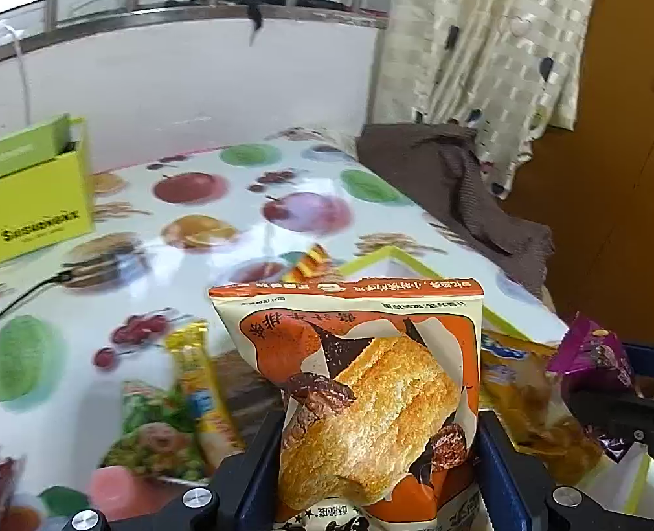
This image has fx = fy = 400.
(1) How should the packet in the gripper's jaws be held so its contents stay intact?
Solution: Grip it gently by its sides, without squeezing hard enough to crush the food inside or burst the seal.
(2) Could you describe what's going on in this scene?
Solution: A gripper is holding up a packaged snack over a table covered with a glossy, fruit-patterned cloth. Other colourful snack packets and a yellow-green box sit around the table. Behind it are a white wall, a patterned curtain and a brown cloth draped at the table's far corner.
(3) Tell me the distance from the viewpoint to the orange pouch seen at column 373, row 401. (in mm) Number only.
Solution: 87
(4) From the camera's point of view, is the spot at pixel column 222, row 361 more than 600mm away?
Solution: no
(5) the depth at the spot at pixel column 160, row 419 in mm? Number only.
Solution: 192
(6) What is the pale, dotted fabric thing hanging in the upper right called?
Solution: Curtain
